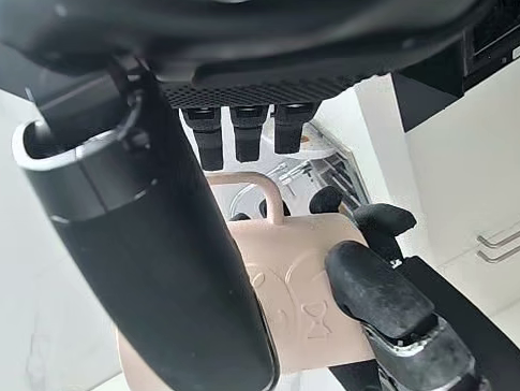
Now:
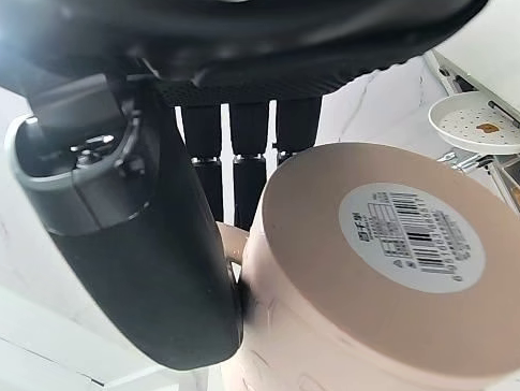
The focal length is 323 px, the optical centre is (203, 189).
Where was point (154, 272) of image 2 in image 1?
moved
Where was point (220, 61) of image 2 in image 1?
on the gripper
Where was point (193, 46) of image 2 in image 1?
on the gripper
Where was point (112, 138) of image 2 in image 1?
moved
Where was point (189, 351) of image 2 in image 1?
on the gripper
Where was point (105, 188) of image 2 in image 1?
moved
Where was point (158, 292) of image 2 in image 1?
moved
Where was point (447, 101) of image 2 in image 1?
hidden
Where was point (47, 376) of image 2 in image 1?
out of view
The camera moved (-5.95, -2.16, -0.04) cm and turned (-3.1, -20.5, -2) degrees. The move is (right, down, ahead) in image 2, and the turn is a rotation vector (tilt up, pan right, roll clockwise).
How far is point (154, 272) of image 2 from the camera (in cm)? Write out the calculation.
Match in image 1: it moved, so can't triangulate
Estimated depth ~ 6.3 cm
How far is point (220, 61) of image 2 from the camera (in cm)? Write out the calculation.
Match in image 1: it moves with the camera, so can't triangulate
Estimated depth ~ 5.4 cm
